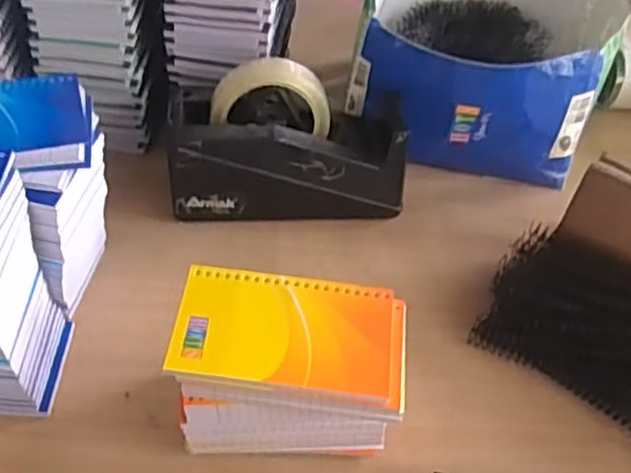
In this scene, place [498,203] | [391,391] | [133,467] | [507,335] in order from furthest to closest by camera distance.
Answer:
[498,203], [507,335], [133,467], [391,391]

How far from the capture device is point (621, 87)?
77.1cm

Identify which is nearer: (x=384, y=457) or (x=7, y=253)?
(x=7, y=253)

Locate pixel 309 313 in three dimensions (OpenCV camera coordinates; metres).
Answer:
(-0.004, 0.050, 0.421)

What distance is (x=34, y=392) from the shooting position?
18.20 inches

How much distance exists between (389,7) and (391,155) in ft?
0.855

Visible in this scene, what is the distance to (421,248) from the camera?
24.30 inches

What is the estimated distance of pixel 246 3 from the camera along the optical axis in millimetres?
585

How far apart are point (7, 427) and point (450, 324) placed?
0.354 meters

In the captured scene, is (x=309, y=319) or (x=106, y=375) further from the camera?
(x=106, y=375)

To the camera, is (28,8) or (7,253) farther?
(28,8)

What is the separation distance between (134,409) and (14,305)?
0.117 meters

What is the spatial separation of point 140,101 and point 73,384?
29.0 centimetres

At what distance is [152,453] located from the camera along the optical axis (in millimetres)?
462

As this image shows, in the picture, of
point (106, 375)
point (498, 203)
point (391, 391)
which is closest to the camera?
point (391, 391)

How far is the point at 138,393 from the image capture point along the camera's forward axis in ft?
1.614

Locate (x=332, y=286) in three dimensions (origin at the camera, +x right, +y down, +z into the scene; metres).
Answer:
(0.011, 0.034, 0.439)

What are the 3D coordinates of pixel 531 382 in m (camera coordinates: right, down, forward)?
(0.168, 0.116, 0.527)

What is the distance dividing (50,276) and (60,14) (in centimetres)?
24.2

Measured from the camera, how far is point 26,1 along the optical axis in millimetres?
583

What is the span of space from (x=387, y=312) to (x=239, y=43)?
11.97 inches

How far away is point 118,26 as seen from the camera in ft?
1.943

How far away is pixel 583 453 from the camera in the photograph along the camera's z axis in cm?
48.6
